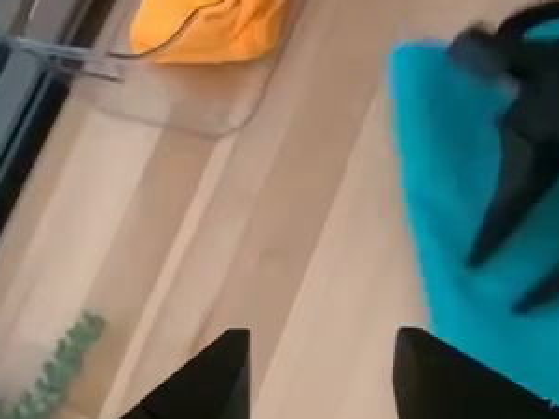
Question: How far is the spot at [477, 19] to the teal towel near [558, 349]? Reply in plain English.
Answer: approx 207 mm

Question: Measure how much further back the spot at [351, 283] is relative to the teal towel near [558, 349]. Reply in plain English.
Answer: About 49 mm further away.

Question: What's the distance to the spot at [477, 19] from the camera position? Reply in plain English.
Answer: Roughly 386 mm from the viewpoint.

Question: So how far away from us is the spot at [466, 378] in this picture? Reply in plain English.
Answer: 83 mm or so.

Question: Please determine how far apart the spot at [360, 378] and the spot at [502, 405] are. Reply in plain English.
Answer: Around 258 mm.

